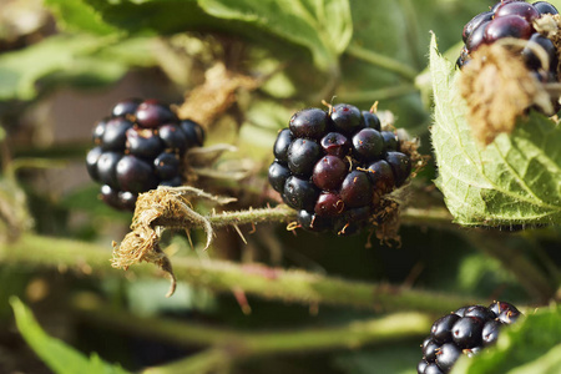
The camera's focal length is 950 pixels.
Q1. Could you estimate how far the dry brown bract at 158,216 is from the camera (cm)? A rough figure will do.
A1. 13 centimetres

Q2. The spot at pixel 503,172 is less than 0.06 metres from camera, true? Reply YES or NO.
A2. NO

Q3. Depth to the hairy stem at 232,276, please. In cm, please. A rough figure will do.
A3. 18 centimetres

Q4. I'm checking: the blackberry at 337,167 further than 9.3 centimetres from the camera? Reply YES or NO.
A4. YES

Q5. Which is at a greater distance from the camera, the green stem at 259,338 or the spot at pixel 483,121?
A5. the green stem at 259,338

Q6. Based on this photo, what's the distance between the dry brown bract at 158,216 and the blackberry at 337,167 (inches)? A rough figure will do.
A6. 1 inch

